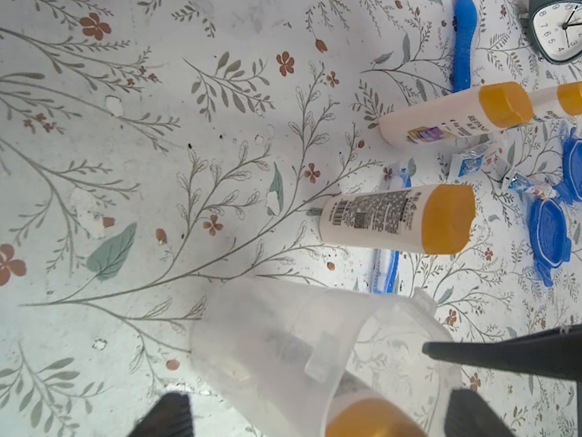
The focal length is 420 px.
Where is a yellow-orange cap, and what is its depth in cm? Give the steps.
Pixel: (504, 99)
Opposite edges: (483, 110), (530, 97)
Span in the image = √((530 − 483)² + (110 − 97)²) = 49 px
Real span ≈ 3.4 cm
Distance from the camera = focal length × real span / span in the image = 420 × 3.4 / 49 = 29.1 cm
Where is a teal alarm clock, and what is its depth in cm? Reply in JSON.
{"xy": [575, 15], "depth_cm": 50.7}
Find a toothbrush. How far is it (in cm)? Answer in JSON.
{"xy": [466, 10], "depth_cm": 43.3}
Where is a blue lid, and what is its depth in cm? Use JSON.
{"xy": [545, 217], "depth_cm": 52.2}
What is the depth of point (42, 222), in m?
0.214
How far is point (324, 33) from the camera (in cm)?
33.0
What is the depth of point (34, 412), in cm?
20.7
